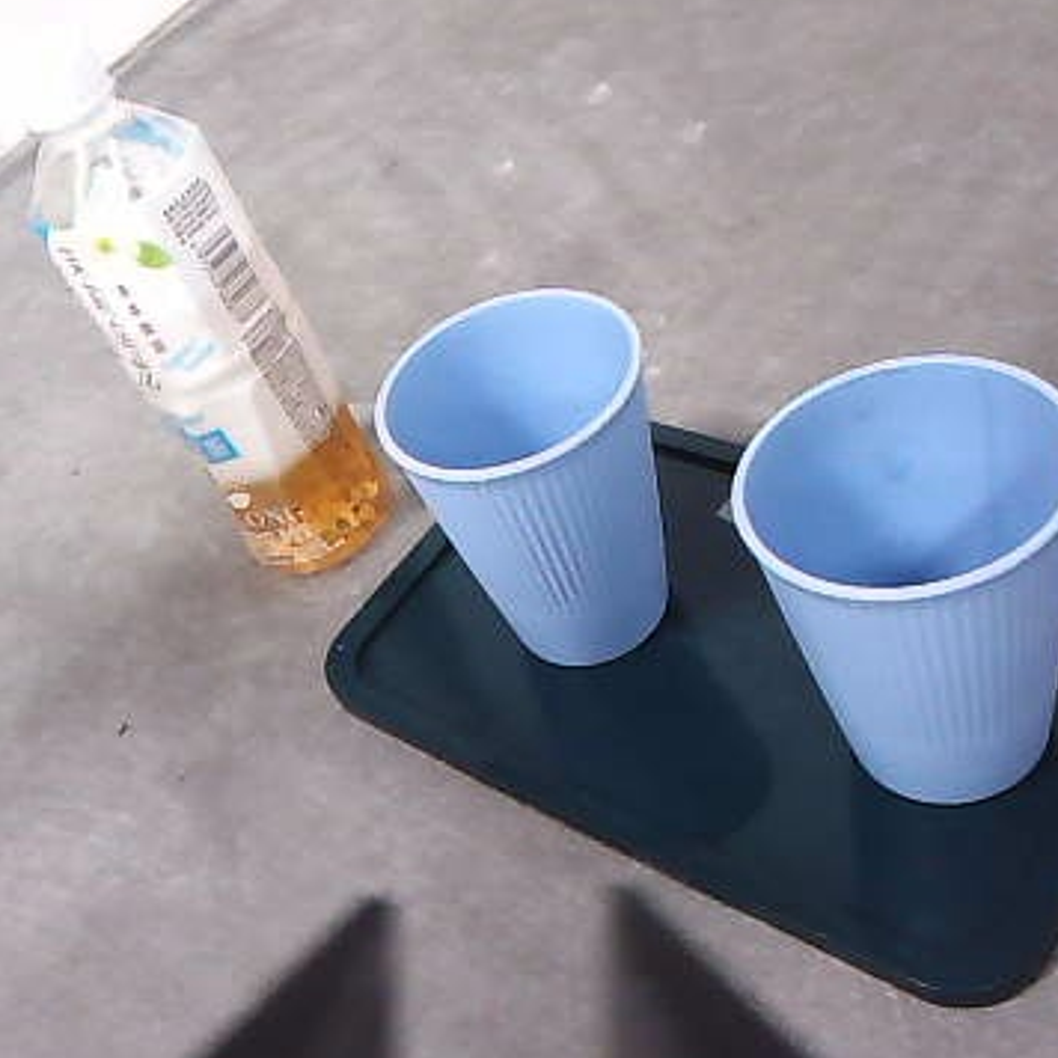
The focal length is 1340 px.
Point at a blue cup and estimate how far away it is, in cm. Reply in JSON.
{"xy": [512, 411], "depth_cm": 44.2}
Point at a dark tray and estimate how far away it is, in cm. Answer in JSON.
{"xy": [696, 753], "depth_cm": 42.1}
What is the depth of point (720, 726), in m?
0.424
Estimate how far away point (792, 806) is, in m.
0.398
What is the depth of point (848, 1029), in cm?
35.6
